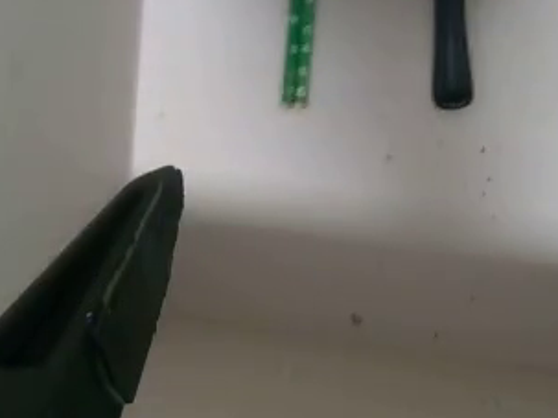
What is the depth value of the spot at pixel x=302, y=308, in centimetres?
36.0cm
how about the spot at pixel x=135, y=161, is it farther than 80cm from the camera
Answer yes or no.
No
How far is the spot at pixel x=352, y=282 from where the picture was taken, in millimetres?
352mm
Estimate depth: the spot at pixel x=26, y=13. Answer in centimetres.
26.7cm
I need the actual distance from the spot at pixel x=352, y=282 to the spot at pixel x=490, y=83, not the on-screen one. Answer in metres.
0.138m
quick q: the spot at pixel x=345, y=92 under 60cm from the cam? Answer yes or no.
Yes
